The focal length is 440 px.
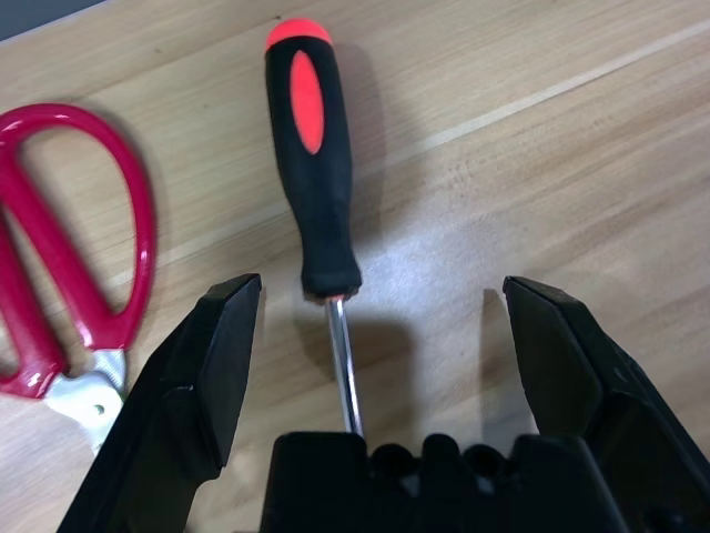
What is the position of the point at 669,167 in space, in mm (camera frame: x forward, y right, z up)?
(137, 101, 31)

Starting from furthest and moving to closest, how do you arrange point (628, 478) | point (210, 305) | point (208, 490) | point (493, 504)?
point (208, 490)
point (210, 305)
point (628, 478)
point (493, 504)

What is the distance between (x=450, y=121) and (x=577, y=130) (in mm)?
41

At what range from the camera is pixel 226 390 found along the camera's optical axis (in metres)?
0.095

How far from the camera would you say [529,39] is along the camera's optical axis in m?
0.146

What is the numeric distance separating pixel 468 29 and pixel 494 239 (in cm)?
7.3

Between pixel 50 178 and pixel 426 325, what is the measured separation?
5.28 inches

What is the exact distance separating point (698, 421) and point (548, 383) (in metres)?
0.068

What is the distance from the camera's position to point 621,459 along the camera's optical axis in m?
0.077

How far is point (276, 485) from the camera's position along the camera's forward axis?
0.057 m

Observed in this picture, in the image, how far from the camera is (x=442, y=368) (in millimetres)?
133

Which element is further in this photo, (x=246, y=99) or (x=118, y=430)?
(x=246, y=99)

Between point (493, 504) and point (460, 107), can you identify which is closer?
point (493, 504)

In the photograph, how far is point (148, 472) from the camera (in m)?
0.068

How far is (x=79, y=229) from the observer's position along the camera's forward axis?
0.472 ft

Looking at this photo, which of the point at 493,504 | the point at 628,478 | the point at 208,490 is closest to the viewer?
the point at 493,504

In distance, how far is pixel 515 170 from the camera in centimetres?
13.9

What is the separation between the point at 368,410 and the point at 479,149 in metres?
0.090

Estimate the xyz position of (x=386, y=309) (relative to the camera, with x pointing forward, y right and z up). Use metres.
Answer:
(0.137, 0.011, -0.014)

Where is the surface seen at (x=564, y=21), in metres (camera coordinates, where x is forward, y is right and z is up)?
(0.146, 0.072, 0.082)

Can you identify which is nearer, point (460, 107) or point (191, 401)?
point (191, 401)

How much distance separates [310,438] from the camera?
2.52 inches

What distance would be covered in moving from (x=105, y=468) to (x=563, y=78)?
0.528 ft
